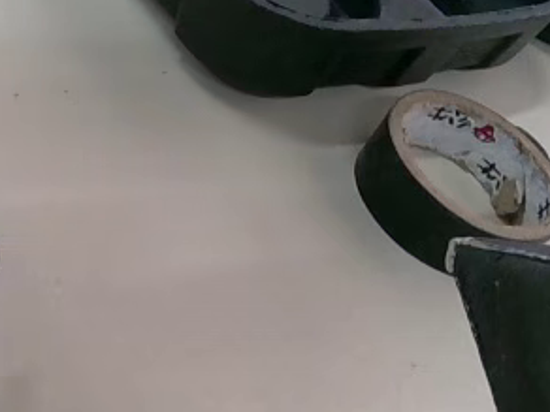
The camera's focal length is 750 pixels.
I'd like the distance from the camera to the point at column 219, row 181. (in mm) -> That's 170 mm.
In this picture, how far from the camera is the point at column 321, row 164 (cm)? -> Estimated at 18.9 cm.
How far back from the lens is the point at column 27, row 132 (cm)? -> I'd estimate 15.5 cm.
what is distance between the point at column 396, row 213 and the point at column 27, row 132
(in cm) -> ~8.7 cm
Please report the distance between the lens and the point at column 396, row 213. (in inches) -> 7.1 in, roughly.
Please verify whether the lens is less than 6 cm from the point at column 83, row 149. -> No.
